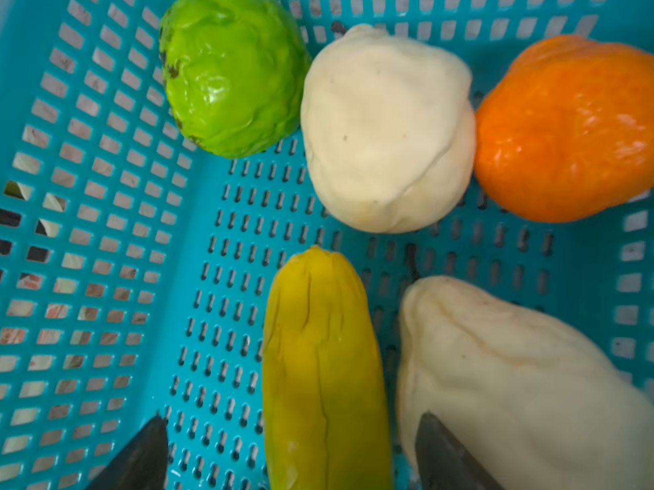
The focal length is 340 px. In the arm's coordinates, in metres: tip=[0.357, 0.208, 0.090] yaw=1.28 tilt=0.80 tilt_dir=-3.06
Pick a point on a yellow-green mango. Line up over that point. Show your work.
Yellow-green mango: at (321, 390)
Going straight down, the gripper lands at: (305, 420)
Offset right in the picture ≈ 0.005 m
Offset up in the picture ≈ 0.009 m
Picture right, in the arm's axes = (cos(yaw), sin(yaw)) = (cos(1.28), sin(1.28)) = (0.287, 0.958)
Picture up, in the arm's axes = (-sin(yaw), cos(yaw)) = (-0.958, 0.287)
Move = offset right × picture right + offset up × picture up = 0.005 × (0.287, 0.958) + 0.009 × (-0.958, 0.287) = (-0.007, 0.007) m
Target = tip + move = (0.357, 0.208) + (-0.007, 0.007) = (0.350, 0.215) m
Length of the move = √((-0.007)² + 0.007²) = 0.010 m
Lined up to begin with (within 0.02 m)? 0.010 < 0.02, so yes
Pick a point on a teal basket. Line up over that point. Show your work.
Teal basket: at (68, 278)
Going straight down, the gripper lands at: (305, 420)
Offset right in the picture ≈ -0.109 m
Offset up in the picture ≈ 0.049 m
Picture right, in the arm's axes = (cos(yaw), sin(yaw)) = (cos(1.28), sin(1.28)) = (0.287, 0.958)
Picture up, in the arm's axes = (-sin(yaw), cos(yaw)) = (-0.958, 0.287)
Move = offset right × picture right + offset up × picture up = -0.109 × (0.287, 0.958) + 0.049 × (-0.958, 0.287) = (-0.078, -0.090) m
Target = tip + move = (0.357, 0.208) + (-0.078, -0.090) = (0.279, 0.118) m
Length of the move = √((-0.078)² + (-0.090)²) = 0.119 m
Lined up to begin with (within 0.02 m)? 0.119 ≥ 0.02, so no
